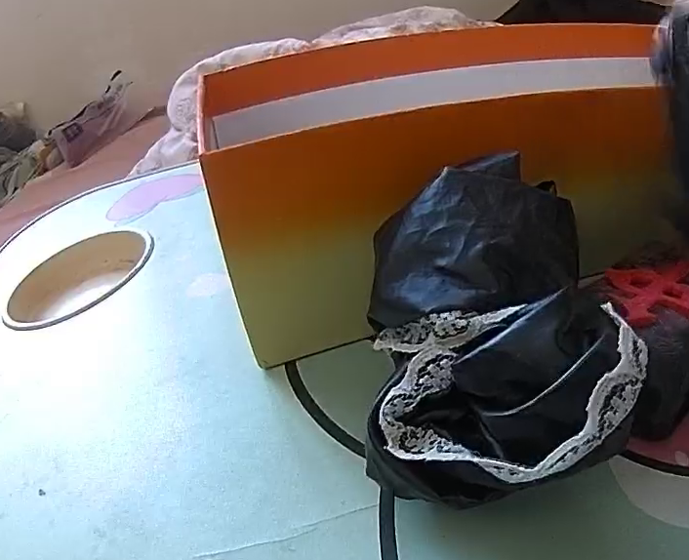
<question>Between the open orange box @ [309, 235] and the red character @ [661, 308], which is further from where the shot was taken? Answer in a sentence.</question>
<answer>Of the red character @ [661, 308] and the open orange box @ [309, 235], the one sitting further away is the open orange box.</answer>
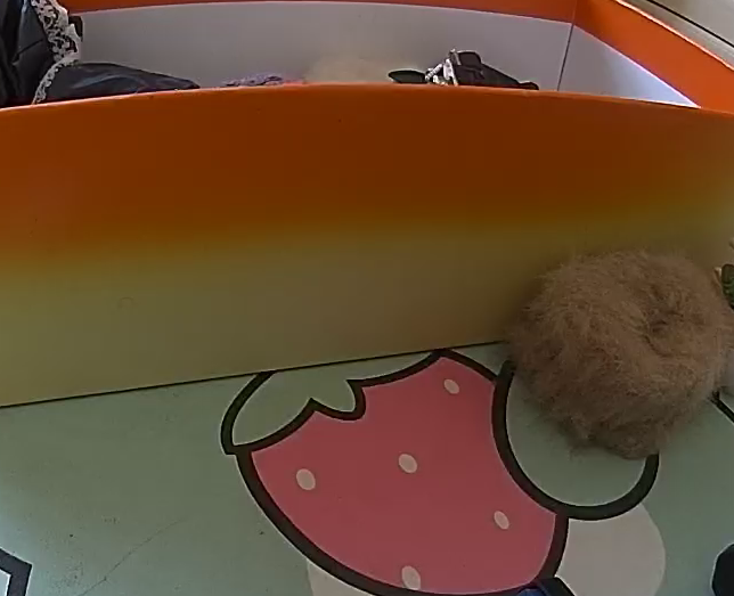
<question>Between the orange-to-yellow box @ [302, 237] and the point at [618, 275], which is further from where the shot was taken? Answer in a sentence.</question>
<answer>Of the point at [618, 275] and the orange-to-yellow box @ [302, 237], the one sitting further away is the point at [618, 275].</answer>
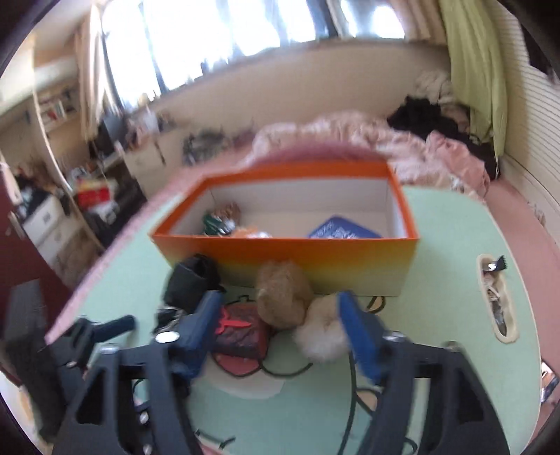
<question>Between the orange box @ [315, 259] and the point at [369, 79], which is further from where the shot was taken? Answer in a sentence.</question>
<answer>Of the point at [369, 79] and the orange box @ [315, 259], the one sitting further away is the point at [369, 79].</answer>
